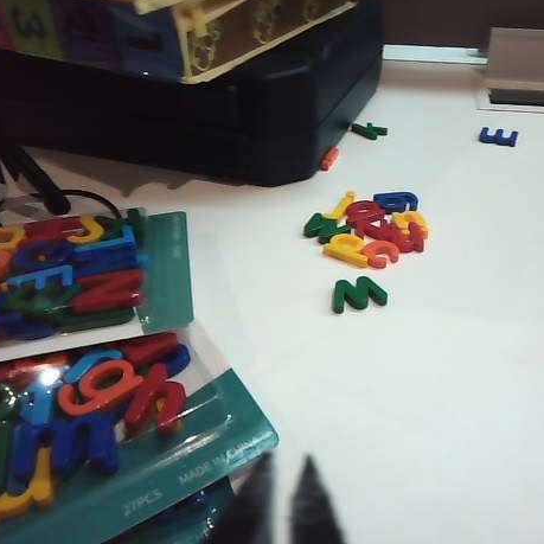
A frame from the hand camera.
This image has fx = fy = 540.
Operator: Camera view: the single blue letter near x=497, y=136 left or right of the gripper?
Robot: right
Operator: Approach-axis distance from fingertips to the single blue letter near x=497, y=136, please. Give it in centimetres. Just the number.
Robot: 41.7
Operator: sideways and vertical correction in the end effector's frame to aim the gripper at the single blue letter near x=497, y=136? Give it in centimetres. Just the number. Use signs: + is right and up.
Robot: 14.9, -5.9
